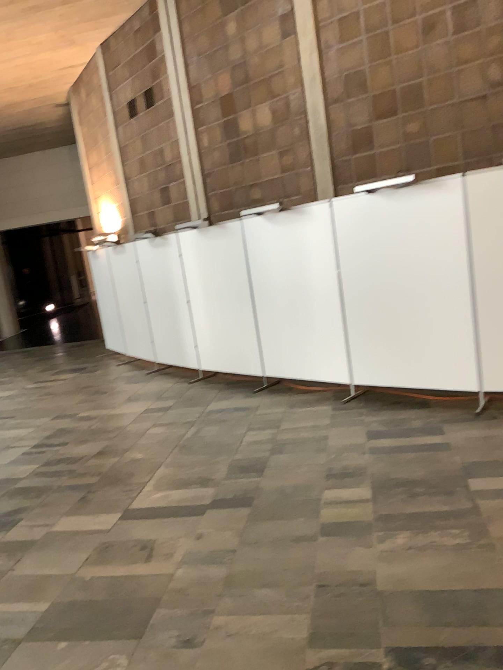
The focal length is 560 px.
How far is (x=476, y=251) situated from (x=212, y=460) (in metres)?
2.73

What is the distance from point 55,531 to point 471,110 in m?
4.55

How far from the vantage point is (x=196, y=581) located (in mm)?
2875

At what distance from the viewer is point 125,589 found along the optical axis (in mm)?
2896

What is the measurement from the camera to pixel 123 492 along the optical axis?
4.13 meters

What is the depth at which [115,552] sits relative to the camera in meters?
3.28

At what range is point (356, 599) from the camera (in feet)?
8.36

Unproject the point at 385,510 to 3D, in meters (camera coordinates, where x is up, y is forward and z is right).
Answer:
(-1.08, 3.29, 0.80)

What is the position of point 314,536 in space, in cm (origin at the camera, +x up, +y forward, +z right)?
(-118, 313, 36)

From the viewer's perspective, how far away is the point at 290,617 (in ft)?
8.22

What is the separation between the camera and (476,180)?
14.5 feet

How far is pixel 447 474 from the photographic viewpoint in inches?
143

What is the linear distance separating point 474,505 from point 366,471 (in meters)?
0.81

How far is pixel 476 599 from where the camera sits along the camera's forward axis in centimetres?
242

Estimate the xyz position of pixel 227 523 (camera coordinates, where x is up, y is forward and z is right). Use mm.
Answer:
(-1207, 3428, -138)

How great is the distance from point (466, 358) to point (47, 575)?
359cm
